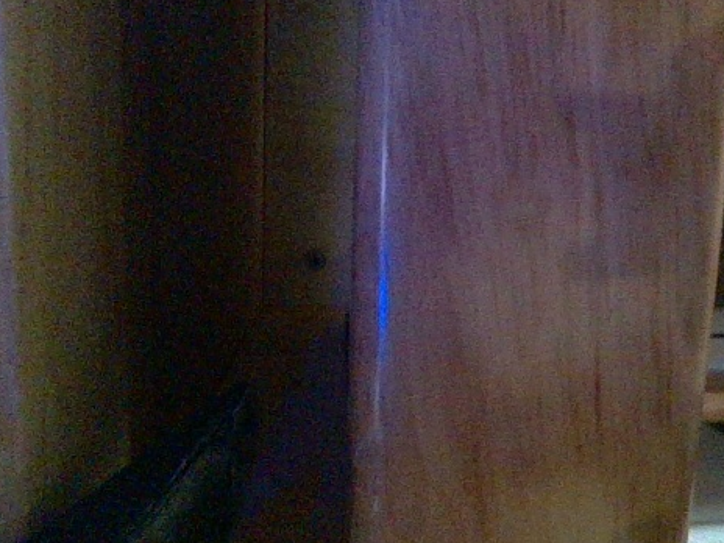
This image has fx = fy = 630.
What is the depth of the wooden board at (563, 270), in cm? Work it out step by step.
Actual span: about 4.8 cm
Opposite edges: (357, 264), (715, 276)
Span in pixels = sqrt((715 - 357)^2 + (276 - 264)^2) = 358 px
Depth = focal length * actual span / span in pixels = 630 * 4.8 / 358 = 8.4 cm
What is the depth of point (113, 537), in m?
0.07
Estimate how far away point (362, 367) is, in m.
0.08
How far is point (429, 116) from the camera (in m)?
0.08
